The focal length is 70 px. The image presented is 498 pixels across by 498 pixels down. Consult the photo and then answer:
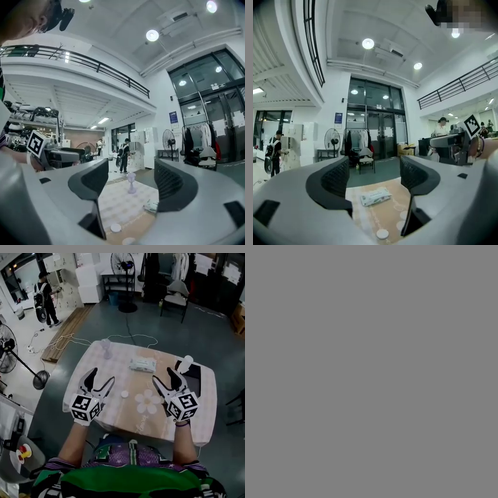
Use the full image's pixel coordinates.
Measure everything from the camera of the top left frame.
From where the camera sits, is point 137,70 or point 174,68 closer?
point 174,68

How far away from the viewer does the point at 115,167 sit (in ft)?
12.293

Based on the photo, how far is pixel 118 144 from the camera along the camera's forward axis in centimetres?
547.6

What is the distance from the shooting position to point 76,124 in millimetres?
5907

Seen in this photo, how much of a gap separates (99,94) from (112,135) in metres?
4.253

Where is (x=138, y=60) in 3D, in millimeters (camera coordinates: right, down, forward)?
(905, -3858, 3639)

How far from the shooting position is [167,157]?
2.364 meters

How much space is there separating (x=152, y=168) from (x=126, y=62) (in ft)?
17.100

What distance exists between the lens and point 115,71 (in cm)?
249.8

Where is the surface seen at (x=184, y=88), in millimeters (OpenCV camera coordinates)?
(2737, -1599, 2408)

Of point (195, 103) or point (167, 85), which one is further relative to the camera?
point (167, 85)

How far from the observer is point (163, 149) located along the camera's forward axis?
2641 mm

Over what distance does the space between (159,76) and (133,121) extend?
2945 millimetres

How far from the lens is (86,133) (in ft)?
19.183

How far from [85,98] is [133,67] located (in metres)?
3.135

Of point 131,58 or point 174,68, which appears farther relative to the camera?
point 131,58

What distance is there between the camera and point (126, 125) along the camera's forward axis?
16.710ft
